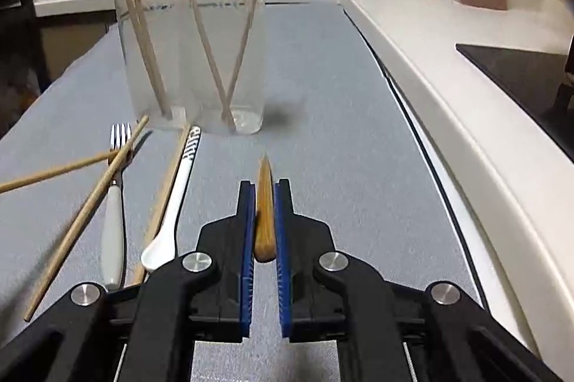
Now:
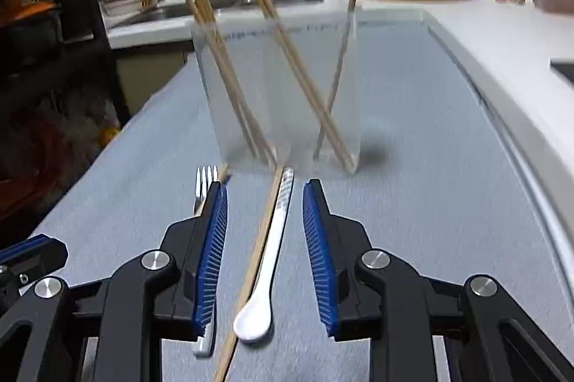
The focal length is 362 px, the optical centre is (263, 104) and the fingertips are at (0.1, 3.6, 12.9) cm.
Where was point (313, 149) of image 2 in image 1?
[219, 109]
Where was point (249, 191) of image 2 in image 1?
[157, 143]
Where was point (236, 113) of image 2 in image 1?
[148, 73]
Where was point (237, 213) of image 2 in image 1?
[145, 161]
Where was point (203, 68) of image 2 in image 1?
[122, 34]
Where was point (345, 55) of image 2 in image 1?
[252, 22]
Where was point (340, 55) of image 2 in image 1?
[247, 23]
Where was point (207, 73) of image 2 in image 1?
[124, 32]
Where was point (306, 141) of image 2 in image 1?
[214, 102]
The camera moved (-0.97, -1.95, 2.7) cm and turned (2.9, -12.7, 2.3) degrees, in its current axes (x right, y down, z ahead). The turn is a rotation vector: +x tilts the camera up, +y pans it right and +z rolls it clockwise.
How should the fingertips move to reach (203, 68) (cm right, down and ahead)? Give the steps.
Match in image 1: (122, 34)
Lens distortion: too large to triangulate
Depth by eye ≈ 33.0 cm
Right of the camera = (x − centre x) × depth ÷ focal length = (203 − 263) × 33.0 ÷ 362 = -5.5 cm
Down from the camera = (y − centre y) × depth ÷ focal length = (68 − 104) × 33.0 ÷ 362 = -3.3 cm
From the fingertips = (right, down, depth) − fingertips = (-5.5, -3.3, 33.0) − (0.1, 3.6, 12.9) = (-5.6, -6.9, 20.1) cm
If I closed now, would that point be between the fingertips? no
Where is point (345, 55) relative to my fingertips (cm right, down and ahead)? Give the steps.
Match in image 1: (252, 22)
Lens distortion: too large to triangulate
Depth by eye ≈ 28.6 cm
Right of the camera ≈ 6.7 cm
Down from the camera ≈ -4.0 cm
From the fingertips = (right, down, depth) − fingertips = (6.7, -4.0, 28.6) − (0.1, 3.6, 12.9) = (6.6, -7.6, 15.7) cm
If I closed now, would that point be between the fingertips? no
